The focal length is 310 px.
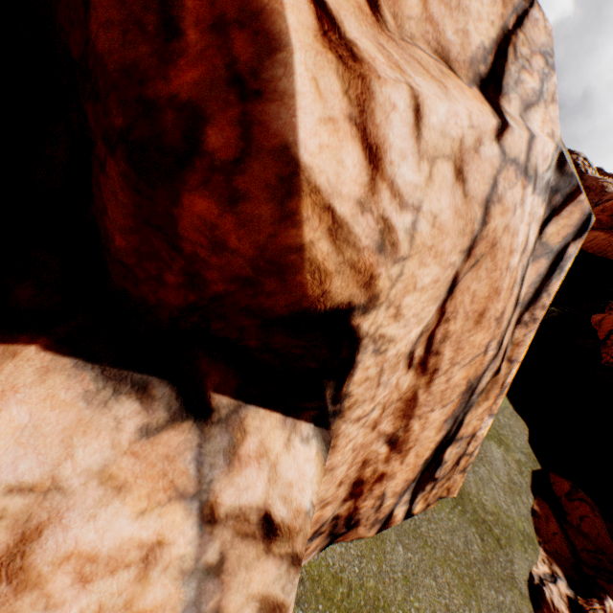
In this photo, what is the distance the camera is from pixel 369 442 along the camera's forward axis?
13.9ft

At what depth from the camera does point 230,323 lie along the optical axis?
2.20 m

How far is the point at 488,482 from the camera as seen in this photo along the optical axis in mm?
9625

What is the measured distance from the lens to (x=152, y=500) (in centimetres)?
192

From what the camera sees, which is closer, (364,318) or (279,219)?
(279,219)

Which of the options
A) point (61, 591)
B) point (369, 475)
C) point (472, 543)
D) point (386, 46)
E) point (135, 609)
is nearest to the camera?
point (61, 591)

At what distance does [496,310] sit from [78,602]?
206 inches

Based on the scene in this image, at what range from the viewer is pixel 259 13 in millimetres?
1593

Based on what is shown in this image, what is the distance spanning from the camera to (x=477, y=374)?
5.37 meters

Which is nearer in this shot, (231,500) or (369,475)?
(231,500)

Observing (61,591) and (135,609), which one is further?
(135,609)

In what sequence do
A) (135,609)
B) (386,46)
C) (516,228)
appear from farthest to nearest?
(516,228), (386,46), (135,609)

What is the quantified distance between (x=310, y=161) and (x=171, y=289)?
1.21m

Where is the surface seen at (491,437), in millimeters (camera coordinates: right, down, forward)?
(6845, 4829, 11320)

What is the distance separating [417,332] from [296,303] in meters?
1.92

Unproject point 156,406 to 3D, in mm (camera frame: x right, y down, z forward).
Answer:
(-1016, 679, 2078)

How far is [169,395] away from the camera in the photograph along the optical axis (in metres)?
2.14

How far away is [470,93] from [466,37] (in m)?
0.75

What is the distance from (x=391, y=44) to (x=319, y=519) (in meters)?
5.58

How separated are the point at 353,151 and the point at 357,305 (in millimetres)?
1040

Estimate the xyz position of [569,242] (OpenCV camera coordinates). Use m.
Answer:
(4.65, -1.13, 5.42)

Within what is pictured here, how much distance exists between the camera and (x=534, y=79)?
13.0ft

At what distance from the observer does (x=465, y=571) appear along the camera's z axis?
7355 millimetres
